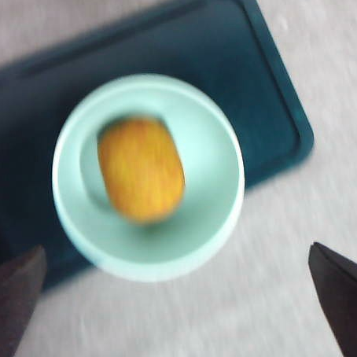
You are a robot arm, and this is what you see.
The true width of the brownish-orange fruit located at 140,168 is 5.6 cm.
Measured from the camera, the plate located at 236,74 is 29.8 cm away.
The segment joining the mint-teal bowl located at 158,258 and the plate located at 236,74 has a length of 16.3 cm.
